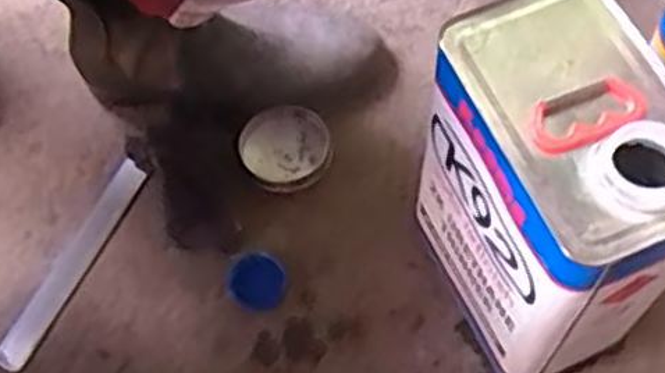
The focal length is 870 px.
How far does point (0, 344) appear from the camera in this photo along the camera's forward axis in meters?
0.675

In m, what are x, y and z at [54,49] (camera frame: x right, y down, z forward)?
(-0.265, -0.131, 0.829)

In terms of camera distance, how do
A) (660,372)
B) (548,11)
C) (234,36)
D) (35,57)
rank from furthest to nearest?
(35,57)
(234,36)
(660,372)
(548,11)

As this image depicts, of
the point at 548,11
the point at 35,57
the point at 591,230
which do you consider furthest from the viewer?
the point at 35,57

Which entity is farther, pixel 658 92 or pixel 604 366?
pixel 604 366

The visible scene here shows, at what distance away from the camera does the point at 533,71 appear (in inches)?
19.40

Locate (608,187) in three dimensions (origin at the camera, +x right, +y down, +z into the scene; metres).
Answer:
(0.143, 0.000, 0.454)

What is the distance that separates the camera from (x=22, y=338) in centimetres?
68.2

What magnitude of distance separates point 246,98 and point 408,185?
0.514 feet

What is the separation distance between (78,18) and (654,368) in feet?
1.710

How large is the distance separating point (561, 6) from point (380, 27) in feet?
1.053

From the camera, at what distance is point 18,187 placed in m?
0.757

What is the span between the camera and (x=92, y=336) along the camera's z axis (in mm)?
686

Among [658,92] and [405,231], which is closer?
[658,92]

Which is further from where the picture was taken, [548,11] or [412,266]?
[412,266]

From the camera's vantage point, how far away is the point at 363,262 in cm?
70.5

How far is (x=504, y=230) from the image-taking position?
51.0 centimetres

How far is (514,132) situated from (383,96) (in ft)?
1.040

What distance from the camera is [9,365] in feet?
2.202

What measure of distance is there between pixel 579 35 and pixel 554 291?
0.479ft

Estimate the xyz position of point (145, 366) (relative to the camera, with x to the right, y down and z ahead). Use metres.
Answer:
(-0.145, 0.140, 0.674)

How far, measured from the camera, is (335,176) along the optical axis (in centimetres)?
73.6

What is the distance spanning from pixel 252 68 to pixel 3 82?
247 millimetres
